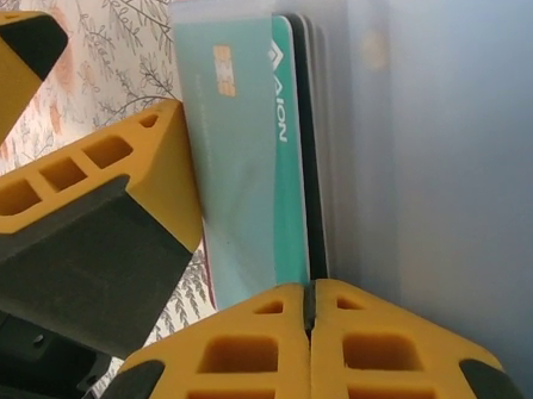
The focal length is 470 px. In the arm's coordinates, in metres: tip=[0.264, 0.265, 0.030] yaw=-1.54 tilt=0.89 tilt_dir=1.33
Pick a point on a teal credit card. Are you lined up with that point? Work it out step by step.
Teal credit card: at (236, 64)
Going straight down, the gripper lands at: (353, 285)
Error right in the image ≈ -0.029 m
Error up in the image ≈ 0.046 m
Image right, in the arm's axes = (cos(yaw), sin(yaw)) = (cos(-1.54), sin(-1.54)) = (0.031, -1.000)
Image up, in the arm's axes = (-sin(yaw), cos(yaw)) = (1.000, 0.031)
Move = error right × image right + error up × image up = -0.029 × (0.031, -1.000) + 0.046 × (1.000, 0.031) = (0.045, 0.030) m
Goal = tip + move = (0.264, 0.265) + (0.045, 0.030) = (0.309, 0.295) m
Distance to move = √(0.045² + 0.030²) = 0.054 m
Lined up (within 0.02 m)? 0.054 ≥ 0.02, so no
